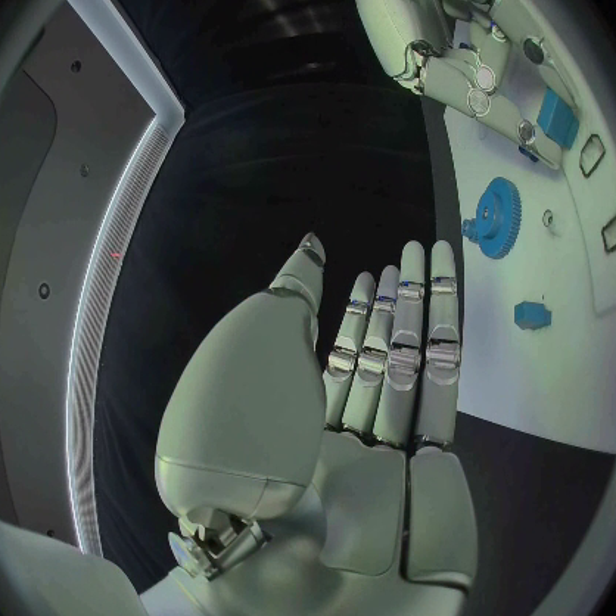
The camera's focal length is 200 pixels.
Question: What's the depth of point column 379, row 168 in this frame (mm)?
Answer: I'd estimate 621 mm.

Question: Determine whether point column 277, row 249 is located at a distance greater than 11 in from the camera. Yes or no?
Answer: Yes.

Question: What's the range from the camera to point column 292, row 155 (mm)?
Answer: Around 694 mm.

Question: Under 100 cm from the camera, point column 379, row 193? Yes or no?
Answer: Yes.

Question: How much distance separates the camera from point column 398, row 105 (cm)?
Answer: Approximately 64.0 cm.

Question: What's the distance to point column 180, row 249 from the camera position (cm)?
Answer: About 73.5 cm from the camera.

